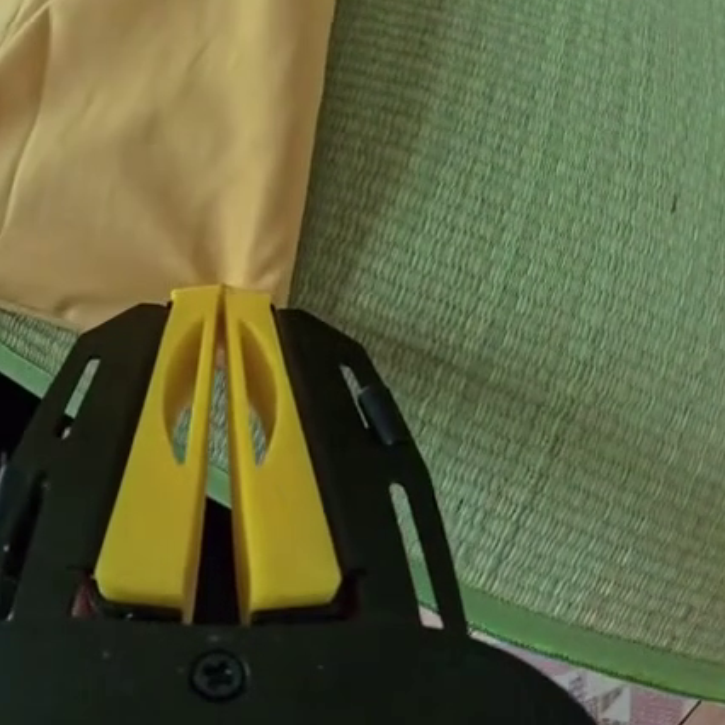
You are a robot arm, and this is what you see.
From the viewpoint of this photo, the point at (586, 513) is 23.6 centimetres away.
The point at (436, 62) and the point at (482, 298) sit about 12.3 centimetres from each other.
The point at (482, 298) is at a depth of 22.9 centimetres.
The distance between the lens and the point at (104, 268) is 21.9 centimetres.
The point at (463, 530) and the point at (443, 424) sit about 5.7 centimetres from each other.
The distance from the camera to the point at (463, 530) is 23.9 centimetres.
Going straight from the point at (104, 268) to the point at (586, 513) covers 28.2 centimetres.
